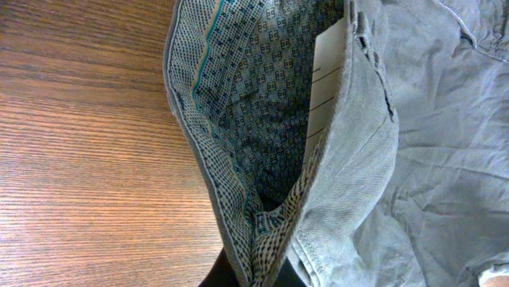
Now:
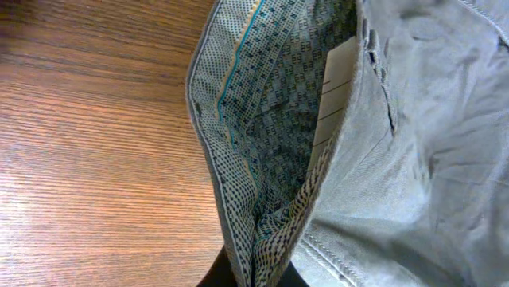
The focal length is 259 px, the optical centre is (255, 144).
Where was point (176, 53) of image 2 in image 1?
[147, 58]
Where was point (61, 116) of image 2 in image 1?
[27, 125]
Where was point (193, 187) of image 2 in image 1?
[170, 192]
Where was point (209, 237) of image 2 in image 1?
[188, 242]
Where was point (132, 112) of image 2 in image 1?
[103, 118]
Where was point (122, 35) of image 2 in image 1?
[89, 40]
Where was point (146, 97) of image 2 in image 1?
[118, 103]
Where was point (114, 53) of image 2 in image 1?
[82, 59]
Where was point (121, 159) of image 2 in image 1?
[93, 166]
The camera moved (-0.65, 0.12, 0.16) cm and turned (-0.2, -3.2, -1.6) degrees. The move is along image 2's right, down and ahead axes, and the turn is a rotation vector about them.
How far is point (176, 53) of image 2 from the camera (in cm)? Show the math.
Same point in image 1: (147, 58)
Lens distortion: small
Without the rotation = (147, 58) rotated by (0.2, 3.2, 1.6) degrees = (166, 56)
Shift in x = 166 - 176 = -10 px
Pixels from centre = 166 - 255 = -89 px
Depth = (focal length * move right - pixels from centre * move ahead) / shift = (259 * (-0.65) - (-89) * 0.16) / (-10) = (-168.35 - (-14.24)) / (-10) = -154.11 / (-10) = 15.4 cm
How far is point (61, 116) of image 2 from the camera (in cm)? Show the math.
Same point in image 1: (27, 125)
Lens distortion: small
Without the rotation = (27, 125) rotated by (0.2, 3.2, 1.6) degrees = (52, 119)
Shift in x = 52 - 61 = -9 px, too small to triangulate
Depth ≈ 14.1 cm
